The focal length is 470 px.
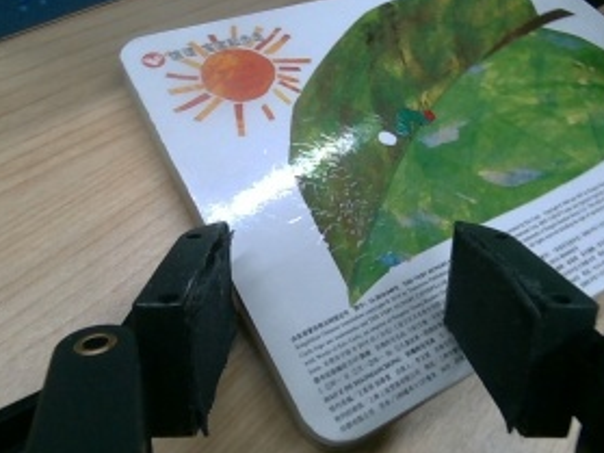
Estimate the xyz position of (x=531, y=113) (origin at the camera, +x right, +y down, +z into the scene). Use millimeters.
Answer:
(72, -35, 148)

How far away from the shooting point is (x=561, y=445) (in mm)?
106

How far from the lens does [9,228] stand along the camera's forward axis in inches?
4.57

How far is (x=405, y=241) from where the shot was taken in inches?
4.25

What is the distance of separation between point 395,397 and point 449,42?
0.126m

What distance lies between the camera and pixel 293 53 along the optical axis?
15.0 cm

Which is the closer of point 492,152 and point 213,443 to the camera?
point 213,443

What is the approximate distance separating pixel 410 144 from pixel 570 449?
0.273ft

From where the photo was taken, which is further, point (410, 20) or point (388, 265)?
point (410, 20)

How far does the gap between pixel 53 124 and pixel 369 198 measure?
9.4 centimetres

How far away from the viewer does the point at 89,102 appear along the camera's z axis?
0.465 ft

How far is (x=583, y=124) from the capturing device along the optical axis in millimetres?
153

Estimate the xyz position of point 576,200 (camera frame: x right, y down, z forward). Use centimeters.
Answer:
(7.3, -0.7, 12.6)

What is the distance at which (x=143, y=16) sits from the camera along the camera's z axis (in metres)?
0.167

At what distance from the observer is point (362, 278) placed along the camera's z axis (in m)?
0.101

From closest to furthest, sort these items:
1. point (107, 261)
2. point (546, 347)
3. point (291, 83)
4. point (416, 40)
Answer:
point (546, 347) → point (107, 261) → point (291, 83) → point (416, 40)

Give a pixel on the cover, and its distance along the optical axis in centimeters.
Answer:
[397, 135], 13.2 centimeters

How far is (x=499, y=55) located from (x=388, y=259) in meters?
0.104
